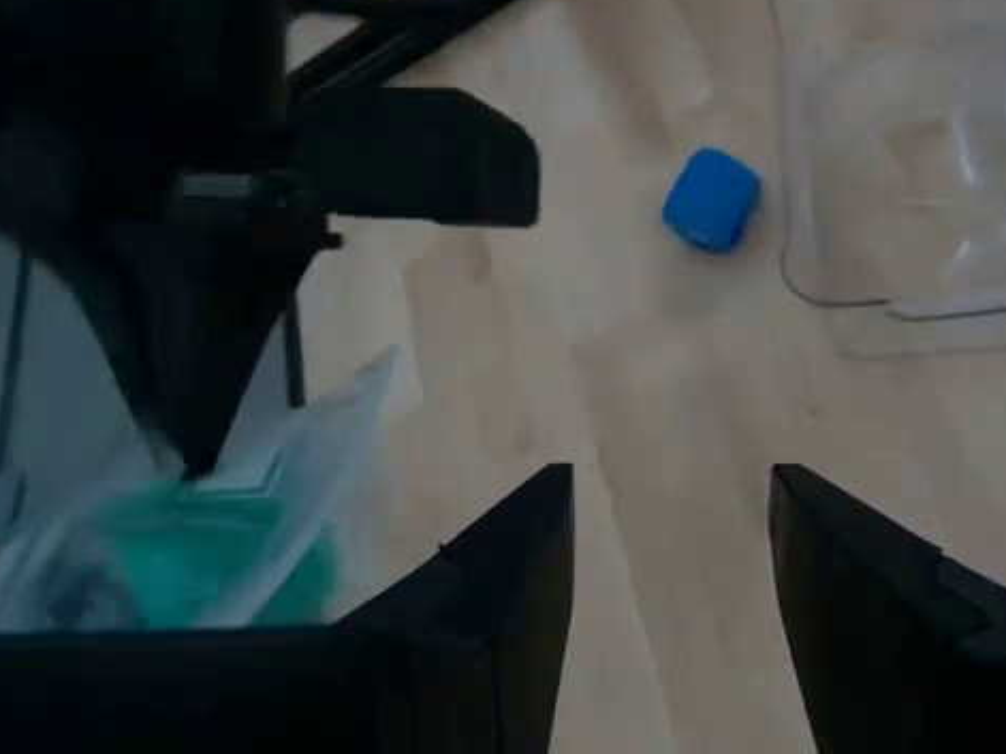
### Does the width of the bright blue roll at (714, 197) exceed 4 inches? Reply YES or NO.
NO

